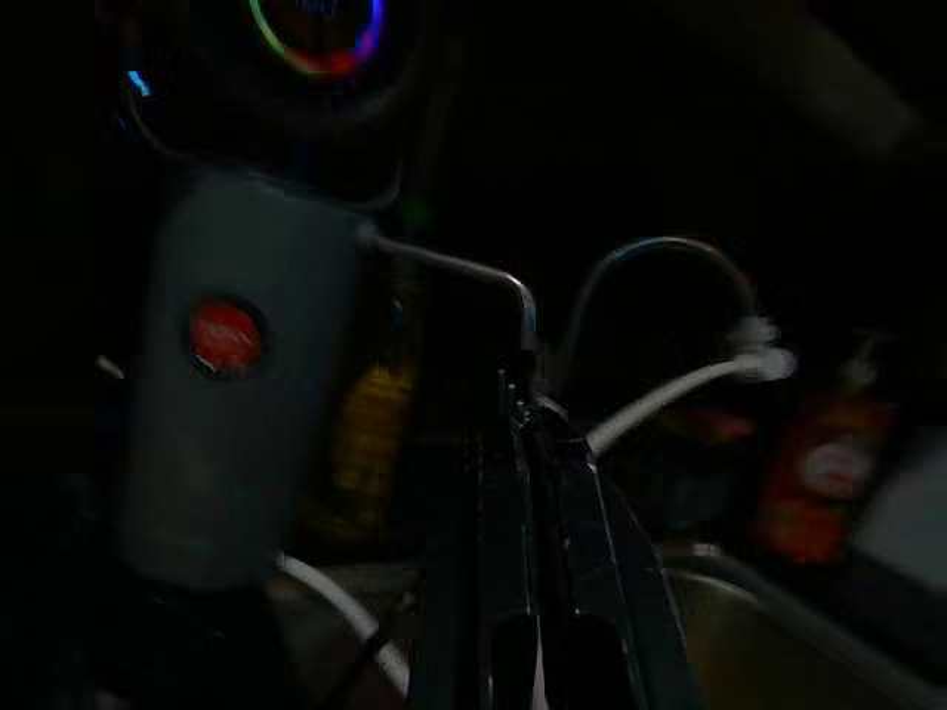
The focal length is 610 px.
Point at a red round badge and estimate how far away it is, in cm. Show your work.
Position in the image: (225, 332)
Edges: (226, 301), (226, 374)
Span in pixels = 374 − 301 = 73 px
Physical span ≈ 4.0 cm
Distance = focal length × physical span ÷ span in pixels = 610 × 4.0 ÷ 73 = 33.4 cm
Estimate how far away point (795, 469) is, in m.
0.686
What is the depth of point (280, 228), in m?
0.314
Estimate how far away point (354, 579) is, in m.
0.462
